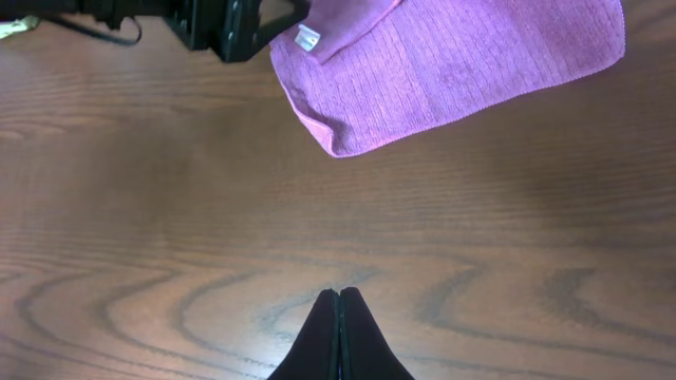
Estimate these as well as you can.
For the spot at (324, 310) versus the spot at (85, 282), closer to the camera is the spot at (324, 310).
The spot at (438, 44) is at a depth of 12.7 inches.
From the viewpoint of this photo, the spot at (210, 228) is 13.6 inches away.
